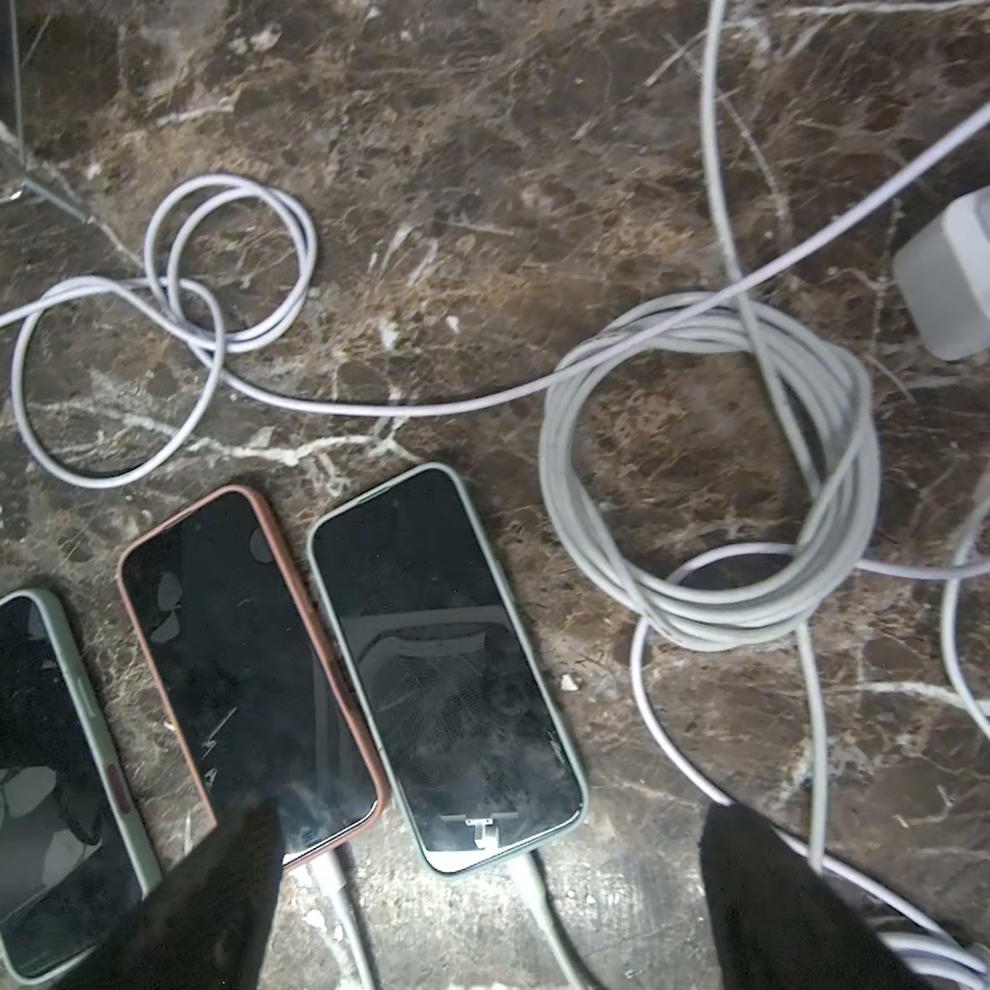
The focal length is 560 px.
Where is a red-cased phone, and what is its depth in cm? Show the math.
Location: (250, 678)
Edges: (176, 515), (325, 854)
Size in the image = sqrt((325 - 176)**2 + (854 - 515)**2) = 370 px
Physical size ~ 15.1 cm
Depth = focal length * physical size / size in the image = 560 * 15.1 / 370 = 22.9 cm
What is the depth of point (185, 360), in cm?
26.9
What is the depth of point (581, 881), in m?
0.224
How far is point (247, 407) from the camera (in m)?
0.263
